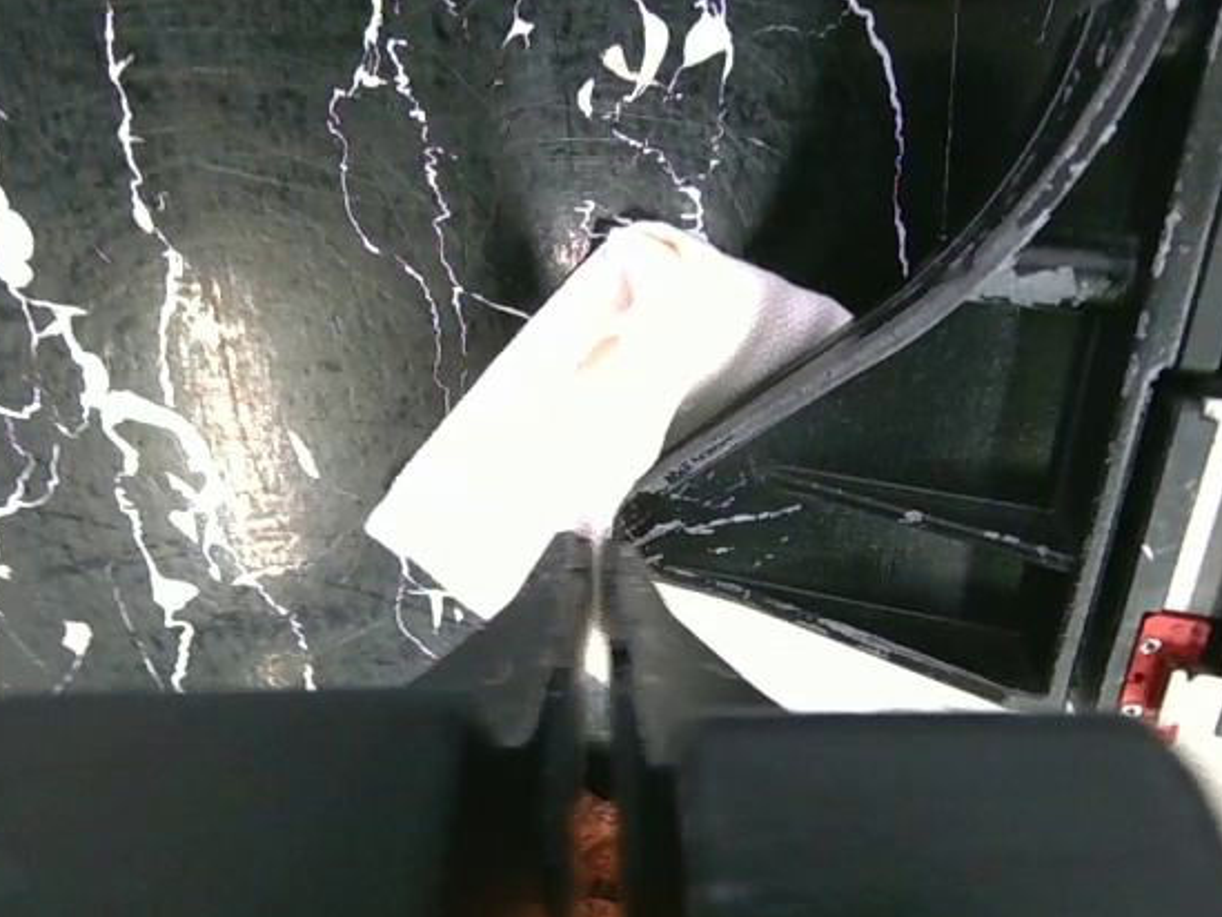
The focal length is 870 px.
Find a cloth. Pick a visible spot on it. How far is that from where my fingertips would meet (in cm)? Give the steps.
Where the fingertips would meet: at (601, 561), depth ≈ 14.9 cm
Cloth: at (666, 328), depth ≈ 16.2 cm
Forward = object depth − fingertip depth = 16.2 − 14.9 = 1.3 cm
Right of the fingertips ≈ 1.2 cm
Down from the fingertips ≈ -4.2 cm
Straight-line distance = √(forward² + right² + down²) = √(1.3² + 1.2² + (-4.2)²) = 4.6 cm
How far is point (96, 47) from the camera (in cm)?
14.2
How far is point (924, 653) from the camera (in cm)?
13.5
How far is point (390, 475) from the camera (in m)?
0.172
